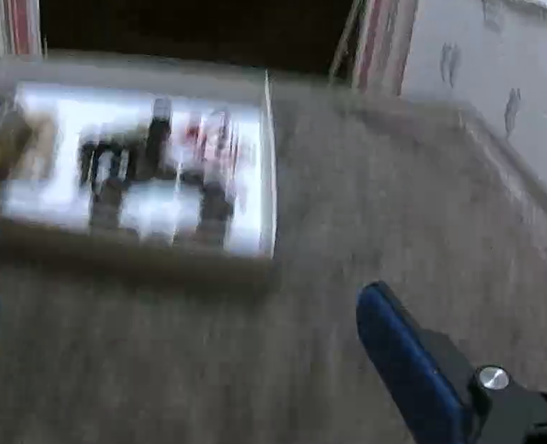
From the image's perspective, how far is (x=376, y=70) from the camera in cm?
172.5

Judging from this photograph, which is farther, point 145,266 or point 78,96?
point 78,96

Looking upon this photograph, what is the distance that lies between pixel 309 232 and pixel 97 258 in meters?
0.143

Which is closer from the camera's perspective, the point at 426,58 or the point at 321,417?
the point at 321,417

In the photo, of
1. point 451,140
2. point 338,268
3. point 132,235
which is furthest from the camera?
point 451,140

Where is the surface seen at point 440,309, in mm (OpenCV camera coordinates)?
(109, 58, 266)

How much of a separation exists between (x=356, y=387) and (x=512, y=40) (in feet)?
3.641

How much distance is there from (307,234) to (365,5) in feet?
5.750

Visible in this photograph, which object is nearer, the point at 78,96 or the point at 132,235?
the point at 132,235

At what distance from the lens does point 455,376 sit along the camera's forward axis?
0.081 m

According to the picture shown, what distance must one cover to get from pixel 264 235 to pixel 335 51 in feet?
5.891

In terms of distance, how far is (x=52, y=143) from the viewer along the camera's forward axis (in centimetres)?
31.9

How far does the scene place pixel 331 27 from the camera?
179.7 cm

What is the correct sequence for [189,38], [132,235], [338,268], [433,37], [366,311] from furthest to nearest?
[189,38]
[433,37]
[338,268]
[132,235]
[366,311]

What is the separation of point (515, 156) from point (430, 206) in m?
0.234

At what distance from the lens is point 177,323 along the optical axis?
0.740 feet

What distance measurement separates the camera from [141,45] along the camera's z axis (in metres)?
1.745

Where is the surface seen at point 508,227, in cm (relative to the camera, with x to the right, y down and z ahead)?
(21.1, 1.2, 35.1)

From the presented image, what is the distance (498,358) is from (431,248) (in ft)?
0.332

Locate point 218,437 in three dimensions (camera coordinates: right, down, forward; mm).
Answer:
(-20, 97, 180)

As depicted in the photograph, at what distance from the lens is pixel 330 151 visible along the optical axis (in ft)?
1.314

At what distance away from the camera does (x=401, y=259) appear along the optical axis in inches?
11.75

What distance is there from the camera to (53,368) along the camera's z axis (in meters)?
0.186
